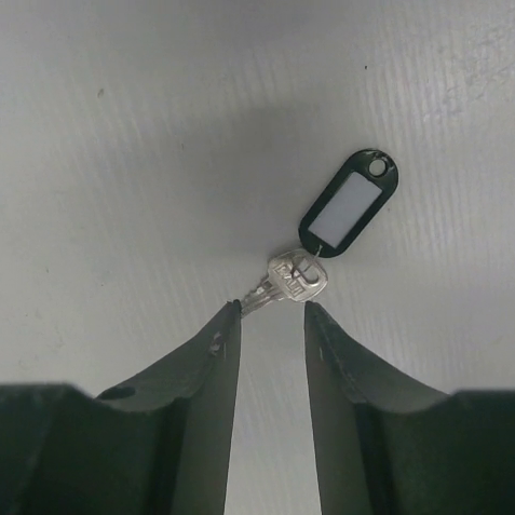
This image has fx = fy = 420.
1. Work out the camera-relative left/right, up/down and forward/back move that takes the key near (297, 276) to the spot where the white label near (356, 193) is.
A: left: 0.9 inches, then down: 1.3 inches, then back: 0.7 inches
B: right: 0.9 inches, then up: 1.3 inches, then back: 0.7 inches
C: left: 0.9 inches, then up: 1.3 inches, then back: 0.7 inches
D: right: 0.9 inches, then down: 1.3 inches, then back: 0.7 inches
B
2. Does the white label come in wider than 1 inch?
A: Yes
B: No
B
